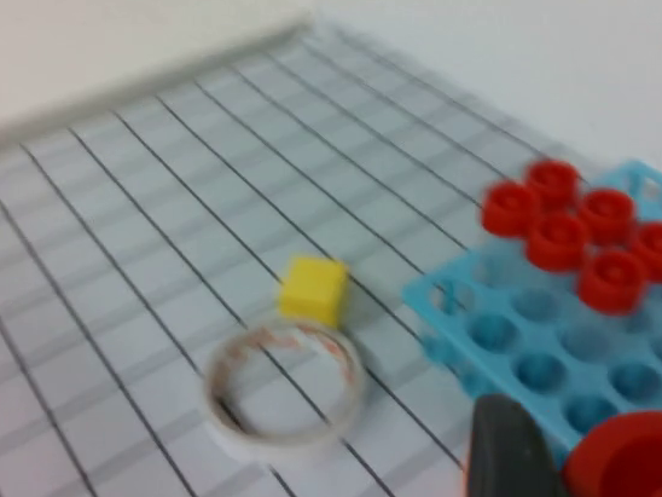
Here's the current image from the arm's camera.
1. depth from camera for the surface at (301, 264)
43.6 centimeters
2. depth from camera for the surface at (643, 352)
35.8 centimeters
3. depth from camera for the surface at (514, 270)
37.9 centimeters
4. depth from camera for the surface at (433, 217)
51.1 centimeters
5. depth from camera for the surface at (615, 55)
49.7 centimeters
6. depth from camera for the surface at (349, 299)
45.7 centimeters
